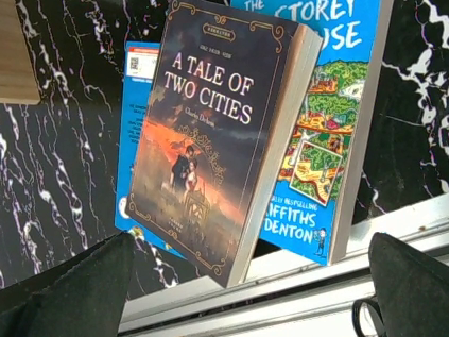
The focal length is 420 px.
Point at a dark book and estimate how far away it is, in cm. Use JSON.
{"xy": [235, 68], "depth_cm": 31.0}
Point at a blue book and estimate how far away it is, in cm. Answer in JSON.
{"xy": [308, 219], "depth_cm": 31.1}
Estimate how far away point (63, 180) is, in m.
0.549
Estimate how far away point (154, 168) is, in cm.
38.3
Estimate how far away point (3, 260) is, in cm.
68.0
